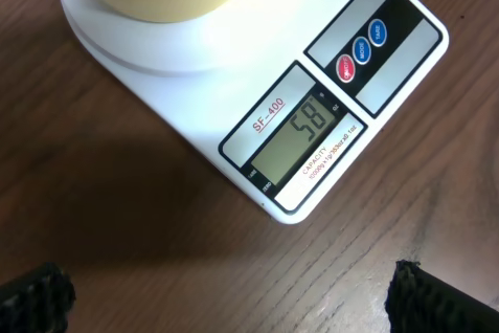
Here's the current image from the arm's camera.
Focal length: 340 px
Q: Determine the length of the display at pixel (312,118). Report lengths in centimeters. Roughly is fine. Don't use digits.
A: Five centimetres.
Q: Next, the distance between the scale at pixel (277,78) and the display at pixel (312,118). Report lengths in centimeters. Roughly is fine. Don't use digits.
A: Three centimetres.
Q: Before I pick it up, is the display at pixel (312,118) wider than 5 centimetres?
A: No.
